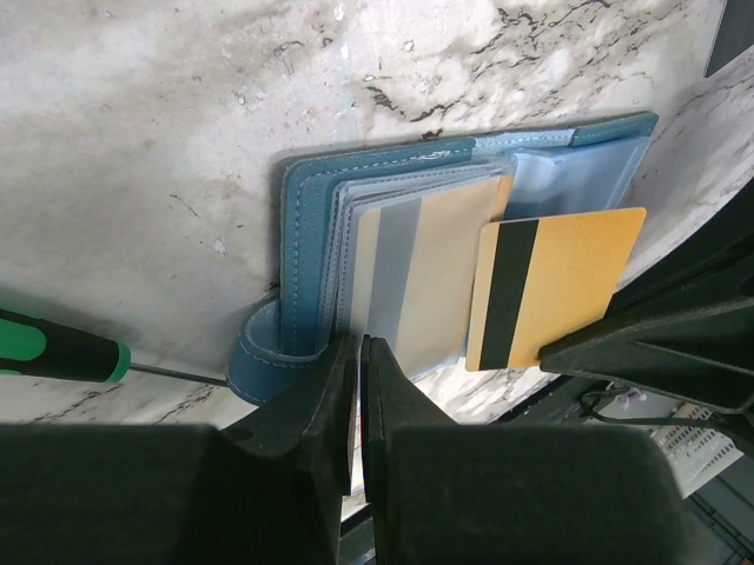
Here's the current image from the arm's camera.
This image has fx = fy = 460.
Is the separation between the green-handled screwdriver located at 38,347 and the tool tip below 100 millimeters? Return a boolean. true
